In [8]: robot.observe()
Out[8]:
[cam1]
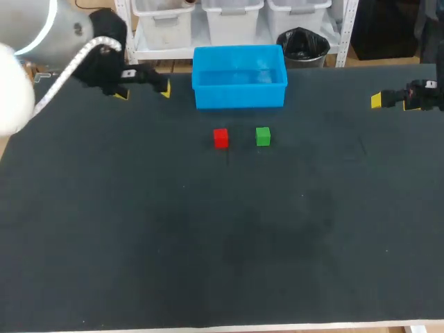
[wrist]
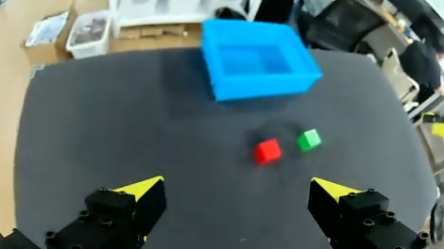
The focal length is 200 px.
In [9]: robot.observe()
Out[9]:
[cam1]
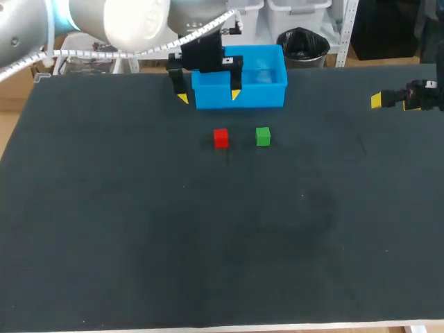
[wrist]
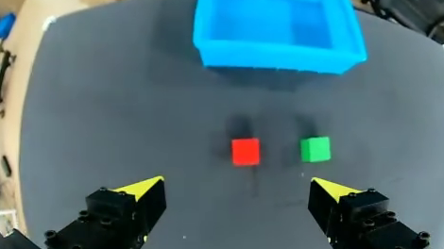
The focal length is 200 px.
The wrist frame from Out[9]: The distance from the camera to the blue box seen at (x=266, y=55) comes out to 24.3 cm.
